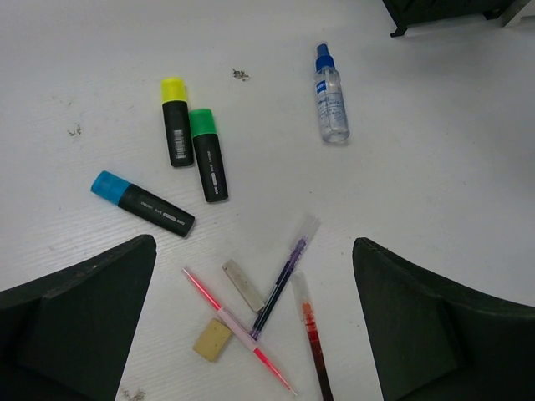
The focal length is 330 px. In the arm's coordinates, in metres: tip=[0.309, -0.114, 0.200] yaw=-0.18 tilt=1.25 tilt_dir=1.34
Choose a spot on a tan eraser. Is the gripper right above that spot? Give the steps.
Tan eraser: pixel (209, 346)
Going straight down, the gripper lands at: (234, 286)
Offset right in the image ~ -0.020 m
Offset up in the image ~ -0.052 m
Image right, in the arm's axes = (cos(yaw), sin(yaw)) = (cos(-0.18), sin(-0.18)) = (0.984, -0.179)
Image up, in the arm's axes = (-sin(yaw), cos(yaw)) = (0.179, 0.984)
Move = offset right * image right + offset up * image up = -0.020 * (0.984, -0.179) + (-0.052) * (0.179, 0.984) = (-0.029, -0.048) m
Goal = tip + move = (0.309, -0.114) + (-0.029, -0.048) = (0.280, -0.162) m
Length of the move = sqrt((-0.029)**2 + (-0.048)**2) = 0.056 m
Lined up (within 0.02 m)? 0.056 >= 0.02, so no
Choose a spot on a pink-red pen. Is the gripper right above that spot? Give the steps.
Pink-red pen: pixel (223, 313)
Going straight down, the gripper lands at: (234, 286)
Offset right in the image ~ -0.009 m
Offset up in the image ~ -0.025 m
Image right, in the arm's axes = (cos(yaw), sin(yaw)) = (cos(-0.18), sin(-0.18)) = (0.984, -0.179)
Image up, in the arm's axes = (-sin(yaw), cos(yaw)) = (0.179, 0.984)
Move = offset right * image right + offset up * image up = -0.009 * (0.984, -0.179) + (-0.025) * (0.179, 0.984) = (-0.013, -0.023) m
Goal = tip + move = (0.309, -0.114) + (-0.013, -0.023) = (0.296, -0.137) m
Length of the move = sqrt((-0.013)**2 + (-0.023)**2) = 0.026 m
Lined up (within 0.02 m)? 0.026 >= 0.02, so no
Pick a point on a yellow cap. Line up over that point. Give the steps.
Yellow cap: pixel (173, 89)
Going straight down, the gripper lands at: (234, 286)
Offset right in the image ~ -0.075 m
Offset up in the image ~ 0.212 m
Image right, in the arm's axes = (cos(yaw), sin(yaw)) = (cos(-0.18), sin(-0.18)) = (0.984, -0.179)
Image up, in the arm's axes = (-sin(yaw), cos(yaw)) = (0.179, 0.984)
Move = offset right * image right + offset up * image up = -0.075 * (0.984, -0.179) + 0.212 * (0.179, 0.984) = (-0.036, 0.222) m
Goal = tip + move = (0.309, -0.114) + (-0.036, 0.222) = (0.273, 0.108) m
Length of the move = sqrt((-0.036)**2 + 0.222**2) = 0.225 m
Lined up before the move (within 0.02 m)? 0.225 >= 0.02, so no
